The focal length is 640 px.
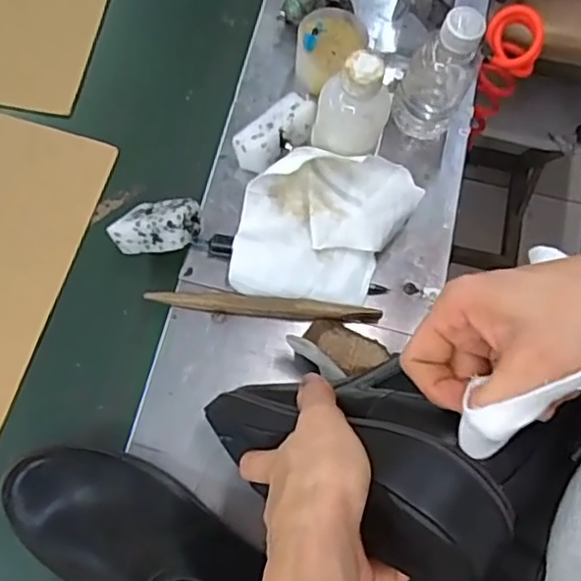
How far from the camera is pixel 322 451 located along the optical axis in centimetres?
28.3

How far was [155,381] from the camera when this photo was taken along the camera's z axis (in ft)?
1.742

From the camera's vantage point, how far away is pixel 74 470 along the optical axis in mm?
465

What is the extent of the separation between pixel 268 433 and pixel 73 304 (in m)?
0.292

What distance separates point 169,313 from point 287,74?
26.6 centimetres

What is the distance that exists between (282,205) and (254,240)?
0.141ft

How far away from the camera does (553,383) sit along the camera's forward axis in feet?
0.851

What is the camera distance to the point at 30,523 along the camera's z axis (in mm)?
446

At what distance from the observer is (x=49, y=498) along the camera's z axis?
45.1cm

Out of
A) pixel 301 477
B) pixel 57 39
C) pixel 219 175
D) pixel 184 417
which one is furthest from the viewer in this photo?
pixel 57 39

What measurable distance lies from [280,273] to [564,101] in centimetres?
79.8

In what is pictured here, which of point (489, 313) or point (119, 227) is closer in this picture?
point (489, 313)

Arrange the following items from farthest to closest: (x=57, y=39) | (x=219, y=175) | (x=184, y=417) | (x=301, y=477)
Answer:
(x=57, y=39)
(x=219, y=175)
(x=184, y=417)
(x=301, y=477)

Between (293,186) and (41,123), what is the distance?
278 millimetres

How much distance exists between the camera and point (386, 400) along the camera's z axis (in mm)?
339

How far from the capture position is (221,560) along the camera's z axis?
423 mm

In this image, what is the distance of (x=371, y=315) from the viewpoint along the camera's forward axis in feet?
1.772

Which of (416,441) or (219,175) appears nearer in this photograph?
(416,441)

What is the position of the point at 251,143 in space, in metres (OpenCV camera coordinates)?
(-0.034, -0.129, 0.562)

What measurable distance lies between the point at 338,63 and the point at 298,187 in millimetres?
127

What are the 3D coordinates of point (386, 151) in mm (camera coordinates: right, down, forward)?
(90, -130, 602)

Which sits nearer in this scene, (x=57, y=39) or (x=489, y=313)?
(x=489, y=313)

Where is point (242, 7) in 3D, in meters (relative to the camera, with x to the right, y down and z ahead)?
(-0.051, -0.300, 0.677)
